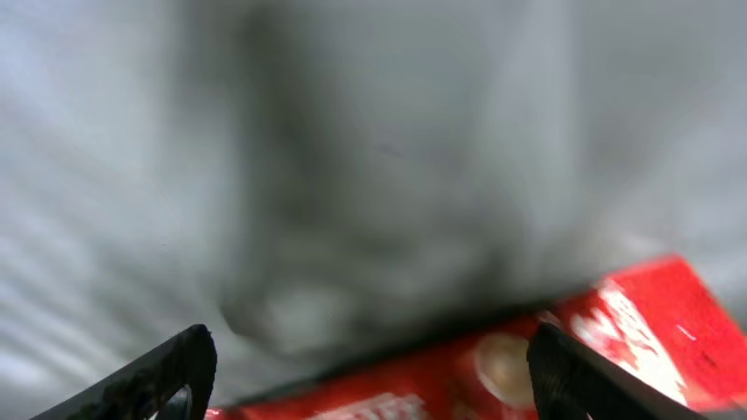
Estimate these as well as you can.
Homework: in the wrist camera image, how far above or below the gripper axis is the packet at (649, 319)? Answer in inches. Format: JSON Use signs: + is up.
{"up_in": 0.5}
